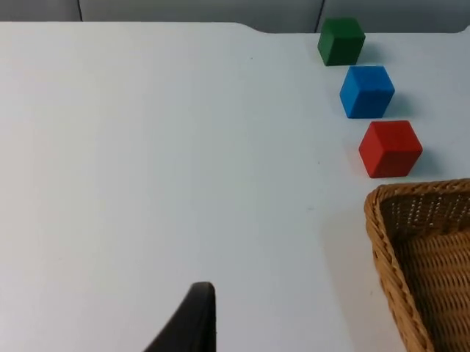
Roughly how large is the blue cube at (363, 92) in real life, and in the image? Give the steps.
Actual span ≈ 7.3 cm
Endpoints: (340, 92), (393, 92)
Apparent span = 393 − 340 = 53 px
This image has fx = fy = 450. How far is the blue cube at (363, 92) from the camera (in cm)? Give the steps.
Distance from the camera = focal length × actual span / apparent span = 450 × 7.3 / 53 = 62.0 cm
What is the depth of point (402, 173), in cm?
56.2
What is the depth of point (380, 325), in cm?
44.5
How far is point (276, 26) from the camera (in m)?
0.805
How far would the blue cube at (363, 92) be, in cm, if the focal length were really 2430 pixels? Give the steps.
Distance from the camera = focal length × actual span / apparent span = 2430 × 7.3 / 53 = 334.7 cm
